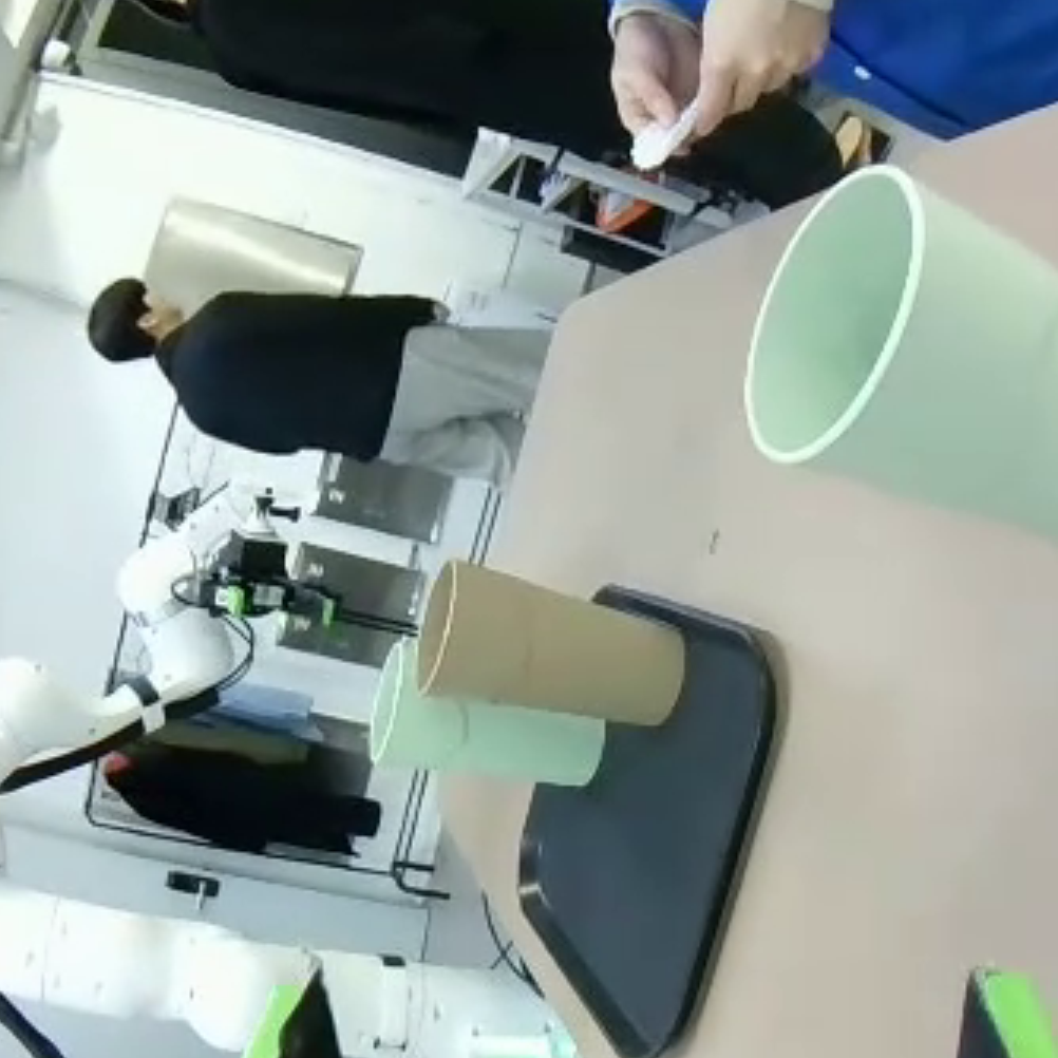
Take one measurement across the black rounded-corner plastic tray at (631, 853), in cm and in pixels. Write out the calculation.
Actual size ≈ 25.8 cm
Edge pixels: (586, 1002), (702, 617)
Size in pixels = √((702 − 586)² + (1002 − 617)²) = 402 px
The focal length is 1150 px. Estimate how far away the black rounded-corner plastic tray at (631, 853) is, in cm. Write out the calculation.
Depth = focal length × actual size / size in pixels = 1150 × 25.8 / 402 = 73.8 cm
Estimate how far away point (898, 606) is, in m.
0.521
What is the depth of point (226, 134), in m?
3.934
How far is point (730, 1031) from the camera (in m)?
0.580
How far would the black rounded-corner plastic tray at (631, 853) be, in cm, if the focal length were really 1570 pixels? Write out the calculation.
Depth = focal length × actual size / size in pixels = 1570 × 25.8 / 402 = 100.8 cm
